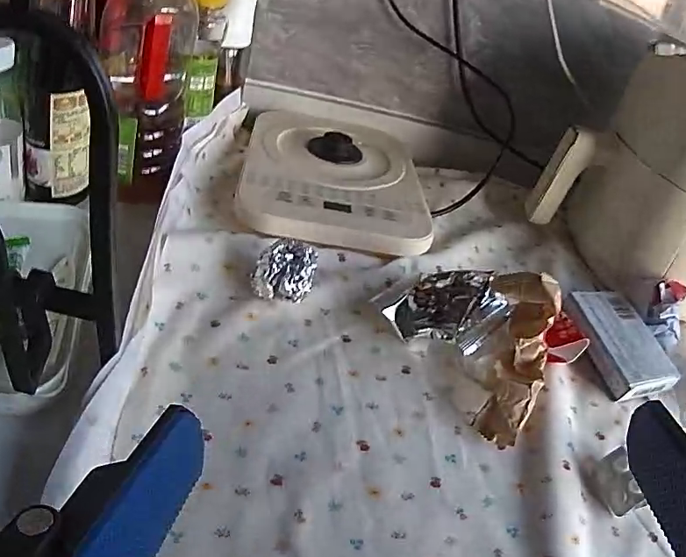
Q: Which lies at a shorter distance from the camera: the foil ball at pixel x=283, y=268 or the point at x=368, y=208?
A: It looks like the foil ball at pixel x=283, y=268 is nearer.
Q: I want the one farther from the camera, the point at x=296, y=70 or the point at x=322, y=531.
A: The point at x=296, y=70, I'd say.
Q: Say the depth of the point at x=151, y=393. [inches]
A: Around 11.4 inches.
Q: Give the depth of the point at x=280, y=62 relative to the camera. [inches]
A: 22.5 inches or so.
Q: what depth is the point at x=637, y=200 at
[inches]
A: I'd estimate 17.7 inches.
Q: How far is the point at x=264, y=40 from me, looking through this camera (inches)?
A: Close to 21.9 inches.
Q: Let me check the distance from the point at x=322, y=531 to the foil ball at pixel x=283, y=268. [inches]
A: Straight line: 6.9 inches.
